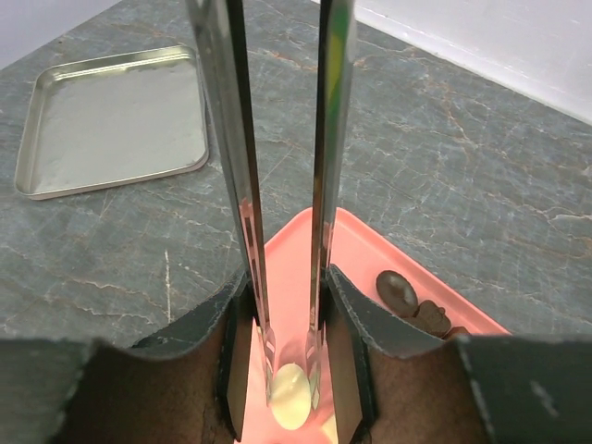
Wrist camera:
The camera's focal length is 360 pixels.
Of the two, point (15, 27) and point (227, 152), the farther is point (15, 27).
Of the two, point (309, 241) and point (342, 351), the farther is point (309, 241).
Of the two, point (385, 88) and point (242, 207), the farther is point (385, 88).
